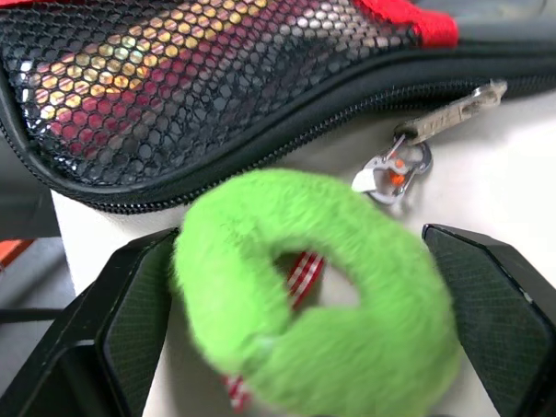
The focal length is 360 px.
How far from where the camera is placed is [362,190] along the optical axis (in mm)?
107

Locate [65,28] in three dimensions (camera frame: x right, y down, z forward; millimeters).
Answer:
(-65, -55, 108)

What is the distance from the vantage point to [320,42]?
0.11 meters

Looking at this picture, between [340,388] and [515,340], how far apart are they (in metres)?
0.03

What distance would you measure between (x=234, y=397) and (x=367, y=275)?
45mm

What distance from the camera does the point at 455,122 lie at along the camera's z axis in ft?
0.38

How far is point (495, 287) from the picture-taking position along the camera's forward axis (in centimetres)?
7.3

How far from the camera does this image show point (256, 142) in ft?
0.32

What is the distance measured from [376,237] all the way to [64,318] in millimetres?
65

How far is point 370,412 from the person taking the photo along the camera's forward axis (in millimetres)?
71

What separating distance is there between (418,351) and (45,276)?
921 mm

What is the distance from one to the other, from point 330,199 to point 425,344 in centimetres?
3.8

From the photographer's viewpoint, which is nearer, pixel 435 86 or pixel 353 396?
pixel 353 396

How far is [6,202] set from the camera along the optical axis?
30.1 centimetres

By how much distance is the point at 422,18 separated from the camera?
10.8 centimetres

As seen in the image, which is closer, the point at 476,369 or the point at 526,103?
the point at 476,369

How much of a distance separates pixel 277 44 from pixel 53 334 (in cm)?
9.3

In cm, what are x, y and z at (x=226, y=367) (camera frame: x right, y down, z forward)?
(-1.0, 3.1, 7.0)

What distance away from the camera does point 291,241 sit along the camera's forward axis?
3.23 inches

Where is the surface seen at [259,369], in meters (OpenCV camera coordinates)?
(-0.004, 0.031, 0.068)

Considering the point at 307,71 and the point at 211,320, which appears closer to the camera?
the point at 211,320
